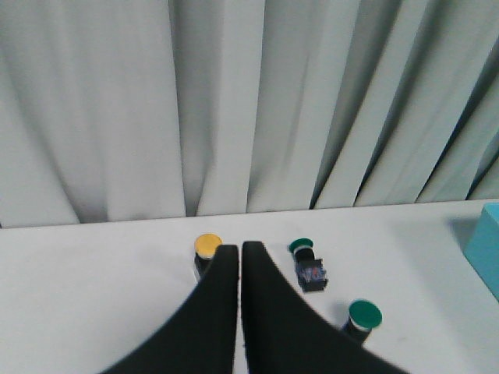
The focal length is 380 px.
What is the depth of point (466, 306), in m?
0.560
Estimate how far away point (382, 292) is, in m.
0.569
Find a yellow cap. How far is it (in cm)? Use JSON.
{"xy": [207, 243], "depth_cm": 51.7}
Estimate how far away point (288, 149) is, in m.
0.577
